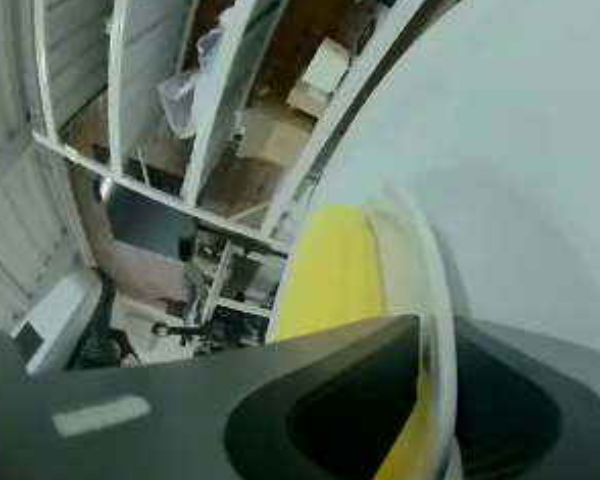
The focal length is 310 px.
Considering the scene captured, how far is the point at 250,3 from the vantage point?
773 millimetres

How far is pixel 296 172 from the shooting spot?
1.348m

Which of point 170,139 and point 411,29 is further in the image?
point 170,139

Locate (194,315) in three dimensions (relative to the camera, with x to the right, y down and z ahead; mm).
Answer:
(-1232, 878, 3875)

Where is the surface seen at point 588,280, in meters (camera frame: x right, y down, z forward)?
(0.077, 0.017, 0.062)

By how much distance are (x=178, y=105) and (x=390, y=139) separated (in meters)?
1.290

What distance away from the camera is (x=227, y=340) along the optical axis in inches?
124.33

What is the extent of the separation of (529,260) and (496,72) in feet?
0.354

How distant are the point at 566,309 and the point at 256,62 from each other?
172.6 centimetres

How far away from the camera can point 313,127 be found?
4.013ft

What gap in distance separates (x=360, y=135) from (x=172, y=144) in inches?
85.16

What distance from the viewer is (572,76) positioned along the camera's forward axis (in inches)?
2.90

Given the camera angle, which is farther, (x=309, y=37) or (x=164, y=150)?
(x=164, y=150)

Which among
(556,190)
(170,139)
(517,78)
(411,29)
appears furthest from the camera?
(170,139)

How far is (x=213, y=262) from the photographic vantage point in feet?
9.868

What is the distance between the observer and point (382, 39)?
776mm

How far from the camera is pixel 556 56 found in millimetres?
82

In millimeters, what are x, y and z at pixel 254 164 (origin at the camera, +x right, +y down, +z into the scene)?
(-331, -507, 2206)

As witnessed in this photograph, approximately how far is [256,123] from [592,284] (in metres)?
1.247

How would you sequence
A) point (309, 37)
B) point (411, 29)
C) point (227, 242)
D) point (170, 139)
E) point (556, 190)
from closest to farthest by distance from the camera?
point (556, 190) < point (411, 29) < point (309, 37) < point (170, 139) < point (227, 242)

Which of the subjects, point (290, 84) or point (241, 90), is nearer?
point (290, 84)

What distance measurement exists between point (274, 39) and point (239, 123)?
0.606 m

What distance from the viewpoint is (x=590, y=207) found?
0.212 ft
